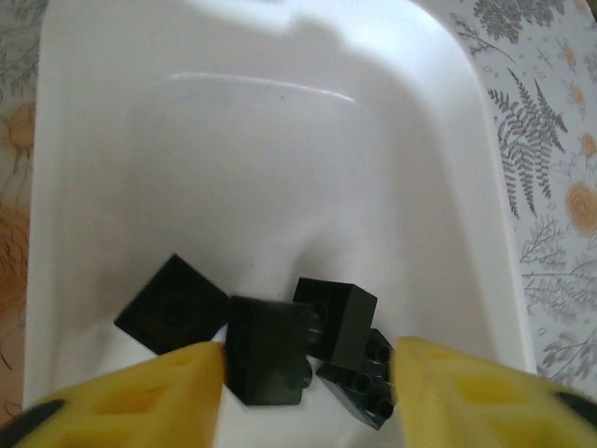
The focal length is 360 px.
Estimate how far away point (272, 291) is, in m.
0.171
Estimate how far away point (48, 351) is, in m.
0.085
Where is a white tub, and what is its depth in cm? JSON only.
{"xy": [280, 150], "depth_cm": 18.4}
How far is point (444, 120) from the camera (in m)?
0.172
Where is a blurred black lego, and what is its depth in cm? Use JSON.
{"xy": [270, 350], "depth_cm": 10.3}
